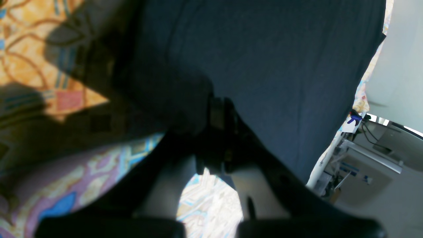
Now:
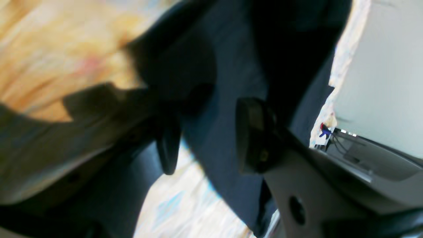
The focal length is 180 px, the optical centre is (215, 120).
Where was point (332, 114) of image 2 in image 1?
[364, 98]
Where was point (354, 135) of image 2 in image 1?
[388, 120]
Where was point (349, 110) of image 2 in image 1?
[382, 92]
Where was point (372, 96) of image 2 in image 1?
[411, 74]
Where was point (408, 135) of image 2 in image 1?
out of view
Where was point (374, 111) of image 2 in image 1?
[413, 91]
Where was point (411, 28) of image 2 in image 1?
out of view
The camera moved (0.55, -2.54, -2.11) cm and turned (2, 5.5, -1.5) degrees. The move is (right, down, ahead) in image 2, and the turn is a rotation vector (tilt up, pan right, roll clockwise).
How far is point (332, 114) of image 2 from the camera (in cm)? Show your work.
Same point in image 1: (364, 98)
Lens distortion: small
Without the rotation = (364, 98) rotated by (-2, -5.5, 1.5) degrees = (337, 109)
Disparity in x = 337 − 332 = 5 px, too small to triangulate
Depth by eye ≈ 89.8 cm
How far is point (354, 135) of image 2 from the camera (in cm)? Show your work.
Same point in image 1: (388, 120)
Lens distortion: small
Without the rotation = (388, 120) rotated by (-2, -5.5, 1.5) degrees = (357, 130)
Disparity in y = 130 − 135 = -5 px, too small to triangulate
Depth by eye ≈ 90.7 cm
